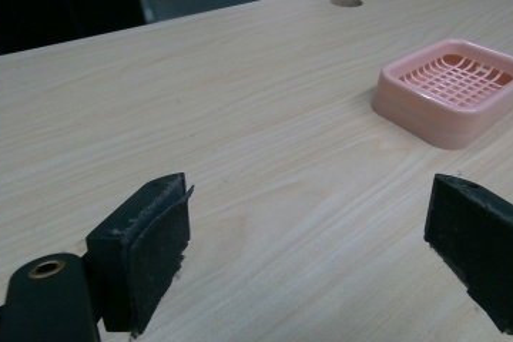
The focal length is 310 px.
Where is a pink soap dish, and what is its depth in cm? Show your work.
Location: (449, 89)
Edge pixels: (382, 70), (507, 112)
Apparent size = √((507 - 382)² + (112 - 70)²) = 132 px
Actual size ≈ 10.7 cm
Distance from the camera = focal length × actual size / apparent size = 310 × 10.7 / 132 = 25.1 cm
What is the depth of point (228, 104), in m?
0.28
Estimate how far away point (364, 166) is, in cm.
22.4
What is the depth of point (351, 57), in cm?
34.0
